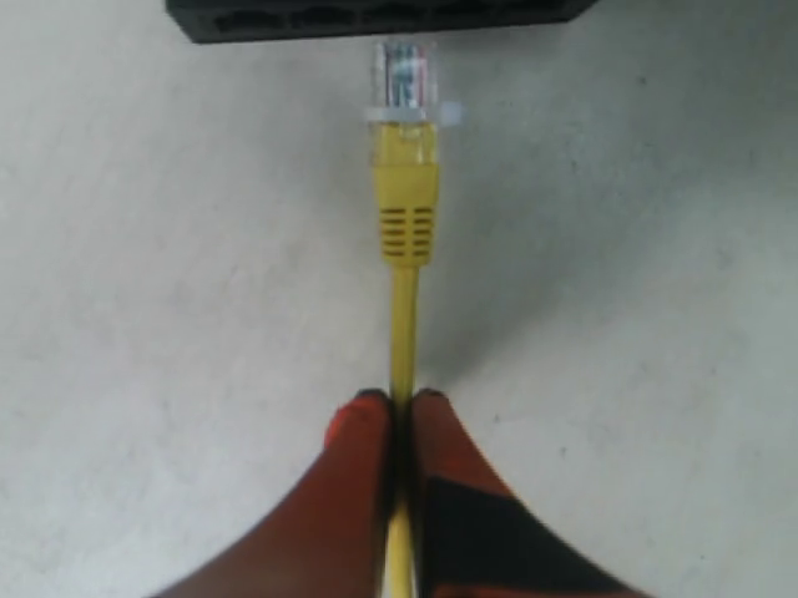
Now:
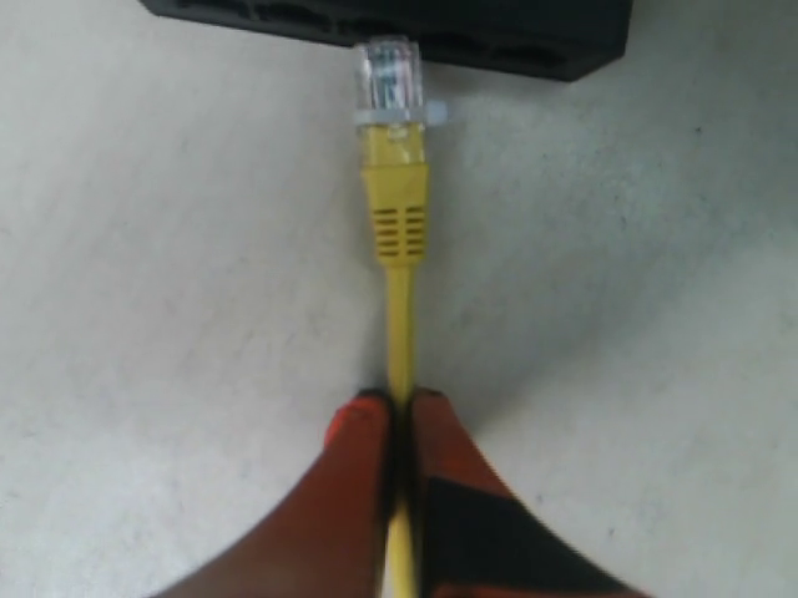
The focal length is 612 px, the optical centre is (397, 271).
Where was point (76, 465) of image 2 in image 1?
[72, 387]
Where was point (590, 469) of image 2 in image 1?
[544, 393]
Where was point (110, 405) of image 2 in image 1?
[103, 332]
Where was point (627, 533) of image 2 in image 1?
[578, 452]
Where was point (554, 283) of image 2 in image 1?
[510, 222]
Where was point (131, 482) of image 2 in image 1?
[123, 403]
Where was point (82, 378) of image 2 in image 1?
[77, 307]
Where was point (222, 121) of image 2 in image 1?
[203, 69]
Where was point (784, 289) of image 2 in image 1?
[721, 229]
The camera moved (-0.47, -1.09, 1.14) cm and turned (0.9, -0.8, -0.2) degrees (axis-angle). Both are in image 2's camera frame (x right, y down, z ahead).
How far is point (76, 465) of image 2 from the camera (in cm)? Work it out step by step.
Match in image 1: (72, 387)
Lens distortion: small
With the camera's turn undone = (72, 387) rotated by (-0.9, 0.8, 0.2) degrees = (81, 395)
Parallax in y = 395 - 465 = -70 px
Pixels from centre = 395 - 271 = 124 px
Depth = (focal length * move down - pixels from centre * move ahead) / parallax = (612 * (-1.09) - 124 * 1.14) / (-70) = (-667.08 - 141.36) / (-70) = -808.44 / (-70) = 11.5 cm
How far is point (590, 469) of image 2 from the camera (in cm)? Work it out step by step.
Match in image 1: (544, 393)
Lens distortion: small
With the camera's turn undone = (544, 393) rotated by (-0.9, 0.8, 0.2) degrees = (553, 404)
Parallax in y = 404 - 469 = -65 px
Pixels from centre = 404 - 271 = 133 px
Depth = (focal length * move down - pixels from centre * move ahead) / parallax = (612 * (-1.09) - 133 * 1.14) / (-65) = (-667.08 - 151.62) / (-65) = -818.7 / (-65) = 12.6 cm
